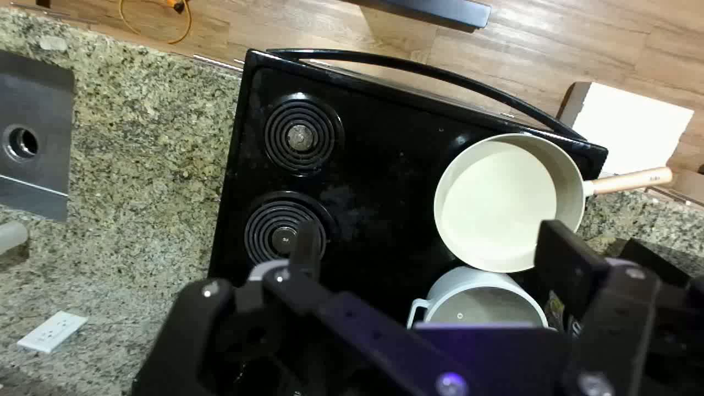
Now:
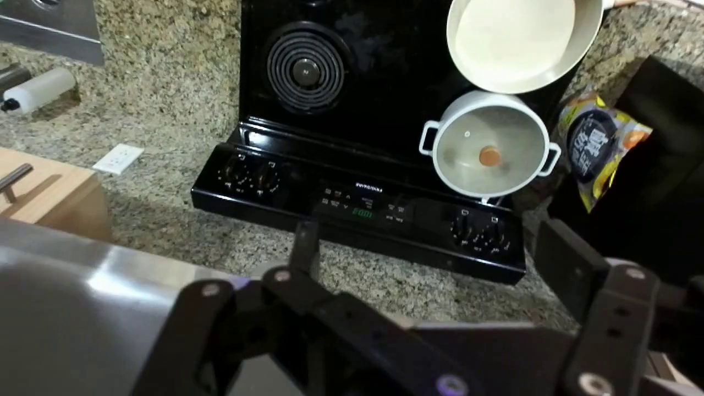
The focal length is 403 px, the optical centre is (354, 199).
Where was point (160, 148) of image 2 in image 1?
[108, 316]
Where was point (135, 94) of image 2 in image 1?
[93, 252]
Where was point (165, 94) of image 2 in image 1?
[128, 254]
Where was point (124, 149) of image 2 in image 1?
[63, 319]
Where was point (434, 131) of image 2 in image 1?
[424, 310]
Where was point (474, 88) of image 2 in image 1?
[462, 263]
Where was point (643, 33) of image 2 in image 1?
[620, 217]
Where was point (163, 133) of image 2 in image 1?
[115, 297]
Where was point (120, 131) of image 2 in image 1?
[64, 294]
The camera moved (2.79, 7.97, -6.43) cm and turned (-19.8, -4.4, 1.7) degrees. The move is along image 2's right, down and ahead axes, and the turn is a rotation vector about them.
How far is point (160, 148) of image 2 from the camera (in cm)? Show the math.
Match in image 1: (108, 316)
Lens distortion: small
Corrected for the turn = (108, 316) rotated by (19.8, 4.4, -1.7) degrees = (159, 178)
Parallax in y = 178 - 148 = 30 px
Pixels from centre = 178 - 199 = -21 px
Depth = (focal length * move down - pixels from centre * move ahead) / parallax = (403 * 7.97 - (-21) * (-6.43)) / 30 = (3211.91 - 135.03) / 30 = 3076.88 / 30 = 102.6 cm
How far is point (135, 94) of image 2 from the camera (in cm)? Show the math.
Match in image 1: (93, 252)
Lens distortion: small
Corrected for the turn = (93, 252) rotated by (19.8, 4.4, -1.7) degrees = (132, 119)
Parallax in y = 119 - 94 = 25 px
Pixels from centre = 119 - 199 = -80 px
Depth = (focal length * move down - pixels from centre * move ahead) / parallax = (403 * 7.97 - (-80) * (-6.43)) / 25 = (3211.91 - 514.4) / 25 = 2697.51 / 25 = 107.9 cm
